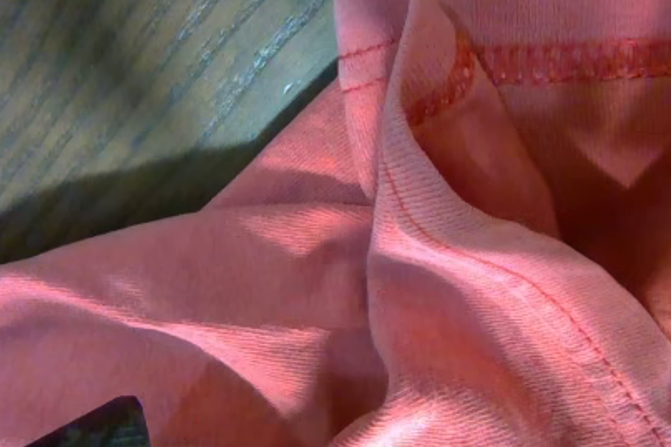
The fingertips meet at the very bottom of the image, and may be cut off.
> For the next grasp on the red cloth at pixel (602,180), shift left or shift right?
right
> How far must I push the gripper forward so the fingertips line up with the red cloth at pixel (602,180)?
about 1.7 in
